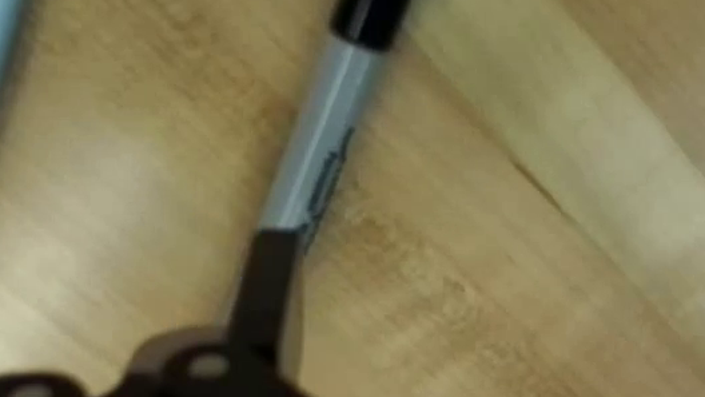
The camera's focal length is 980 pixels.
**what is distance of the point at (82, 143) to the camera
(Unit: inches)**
The camera is 7.4 in from the point at (82, 143).

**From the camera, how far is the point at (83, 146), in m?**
I'd estimate 0.188 m.

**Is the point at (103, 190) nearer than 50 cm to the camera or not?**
Yep.

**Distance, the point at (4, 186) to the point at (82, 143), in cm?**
Straight line: 1.7 cm.

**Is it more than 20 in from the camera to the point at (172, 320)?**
Nope.

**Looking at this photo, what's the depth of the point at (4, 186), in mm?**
Estimated at 189 mm.

